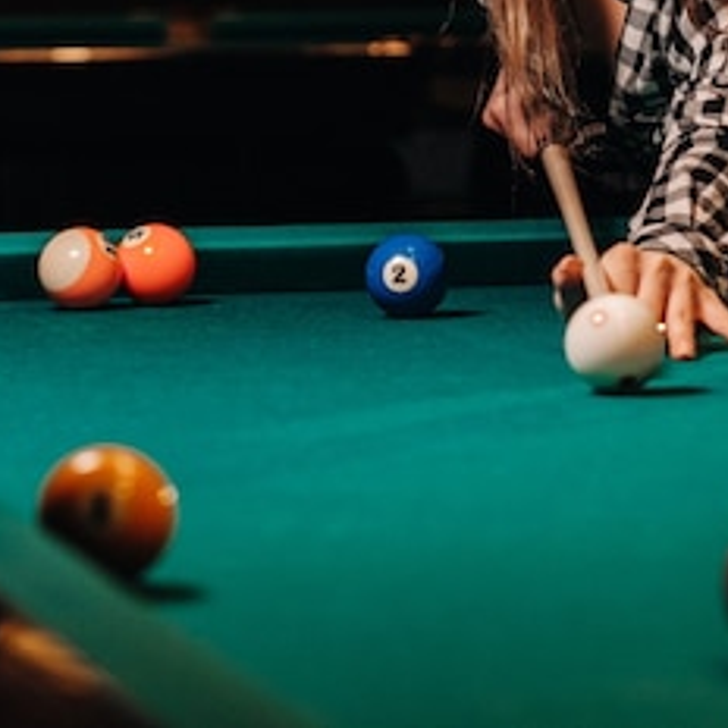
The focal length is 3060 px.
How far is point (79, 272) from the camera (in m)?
3.03
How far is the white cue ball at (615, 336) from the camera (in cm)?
247.1
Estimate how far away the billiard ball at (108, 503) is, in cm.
172.0
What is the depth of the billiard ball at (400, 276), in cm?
293.0
